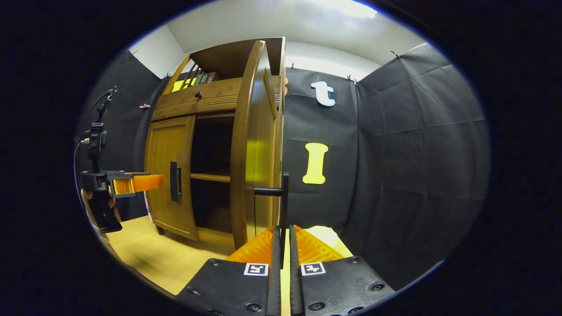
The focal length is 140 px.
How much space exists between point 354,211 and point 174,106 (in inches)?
52.99

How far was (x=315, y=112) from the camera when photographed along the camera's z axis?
999 mm

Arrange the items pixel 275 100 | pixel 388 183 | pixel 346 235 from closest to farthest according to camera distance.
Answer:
pixel 275 100
pixel 388 183
pixel 346 235

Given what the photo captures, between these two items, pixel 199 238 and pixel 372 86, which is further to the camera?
pixel 372 86

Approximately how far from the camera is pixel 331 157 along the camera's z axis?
0.998m

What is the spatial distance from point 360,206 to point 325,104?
93.8 centimetres

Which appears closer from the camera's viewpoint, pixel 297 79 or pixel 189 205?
pixel 189 205

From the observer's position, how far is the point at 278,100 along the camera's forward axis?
14.91 inches

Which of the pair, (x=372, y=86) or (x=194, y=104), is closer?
(x=194, y=104)

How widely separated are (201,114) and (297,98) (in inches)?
32.19

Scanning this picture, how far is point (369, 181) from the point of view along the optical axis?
32.97 inches

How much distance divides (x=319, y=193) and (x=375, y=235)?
564 mm

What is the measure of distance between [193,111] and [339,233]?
4.525 feet

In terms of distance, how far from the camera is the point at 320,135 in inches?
39.21

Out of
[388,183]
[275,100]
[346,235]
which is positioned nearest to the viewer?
[275,100]

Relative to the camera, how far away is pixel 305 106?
99.8cm

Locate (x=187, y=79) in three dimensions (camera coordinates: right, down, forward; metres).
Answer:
(-0.626, -0.620, 0.616)

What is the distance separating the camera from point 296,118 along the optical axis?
99.1 centimetres

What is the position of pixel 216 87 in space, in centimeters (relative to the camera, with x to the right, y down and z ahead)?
(-23.6, -30.3, 39.8)

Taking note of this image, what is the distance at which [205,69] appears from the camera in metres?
0.673

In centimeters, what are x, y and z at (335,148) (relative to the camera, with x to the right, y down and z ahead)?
(39.9, -11.1, 99.9)

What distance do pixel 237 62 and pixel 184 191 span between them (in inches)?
34.26

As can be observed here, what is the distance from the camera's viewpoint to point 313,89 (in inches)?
39.93
